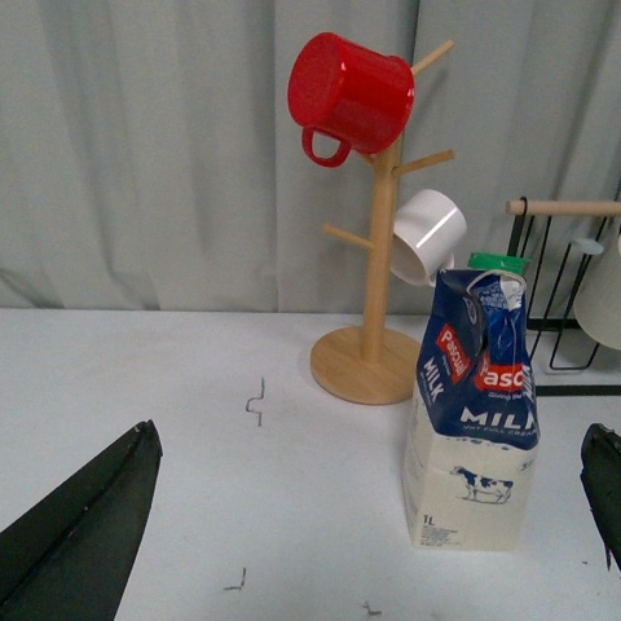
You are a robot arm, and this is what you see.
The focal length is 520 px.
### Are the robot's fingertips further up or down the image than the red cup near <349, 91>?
down

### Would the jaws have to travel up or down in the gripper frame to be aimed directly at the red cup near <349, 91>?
up

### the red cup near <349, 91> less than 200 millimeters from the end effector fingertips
no

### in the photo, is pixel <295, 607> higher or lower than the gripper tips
lower

